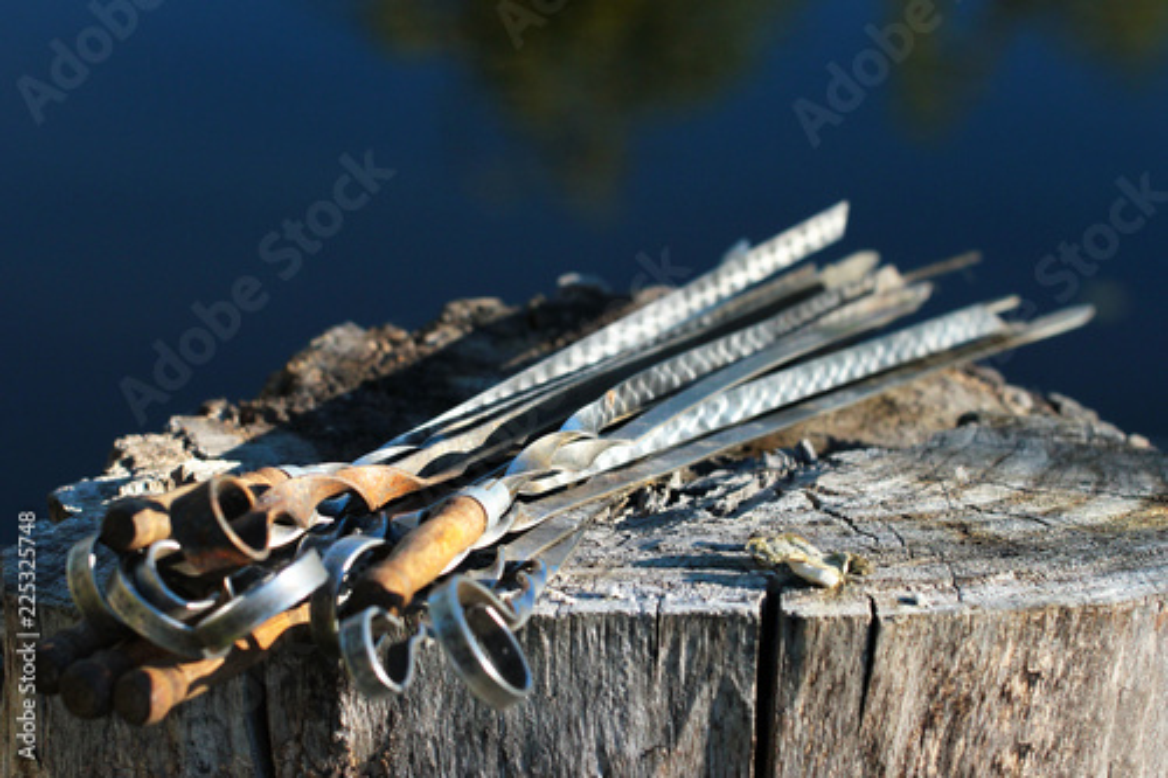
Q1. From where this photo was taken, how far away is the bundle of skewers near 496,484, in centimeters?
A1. 71.5

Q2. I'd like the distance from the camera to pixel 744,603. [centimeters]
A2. 72.0

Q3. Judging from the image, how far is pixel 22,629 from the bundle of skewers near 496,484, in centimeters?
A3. 21.8

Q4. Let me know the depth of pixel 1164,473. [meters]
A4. 0.909

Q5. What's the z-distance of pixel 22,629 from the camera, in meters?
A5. 0.750

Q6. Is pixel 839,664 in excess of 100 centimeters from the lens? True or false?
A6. false

